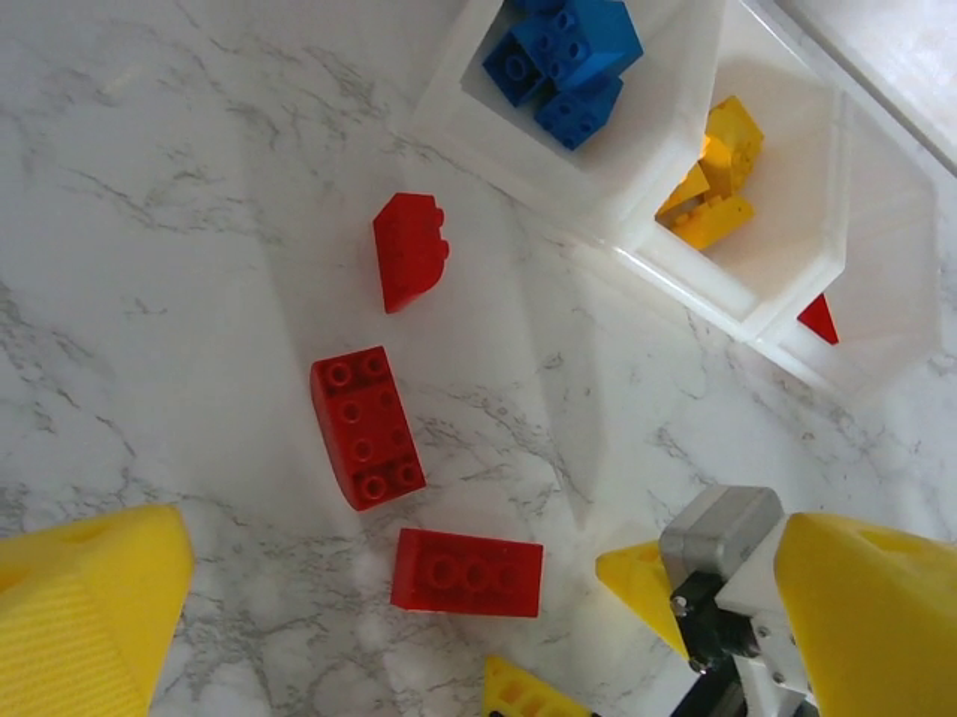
How long is the studs-up red brick @ (361, 414) at its longest point? Use centimeters. Format: JSON -> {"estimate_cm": 6.3}
Before I pick it up, is the studs-up red brick @ (361, 414) wider than 1 cm? Format: JSON -> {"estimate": true}
